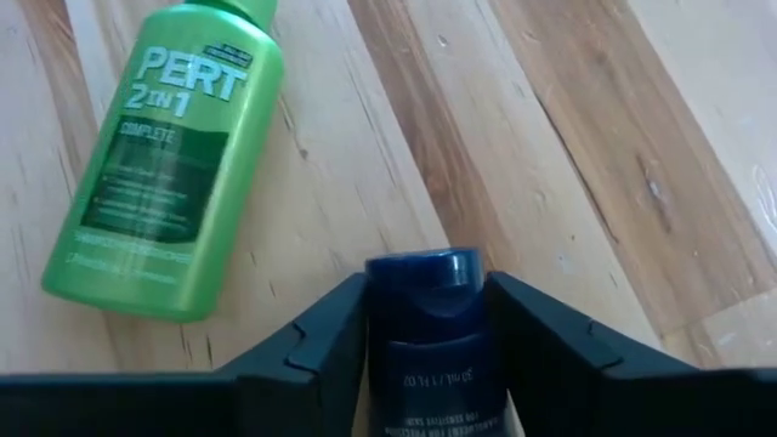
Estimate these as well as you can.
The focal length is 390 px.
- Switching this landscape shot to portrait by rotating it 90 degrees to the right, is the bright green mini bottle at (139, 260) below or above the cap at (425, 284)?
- Above.
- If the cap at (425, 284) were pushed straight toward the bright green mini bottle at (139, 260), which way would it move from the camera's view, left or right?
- Left.
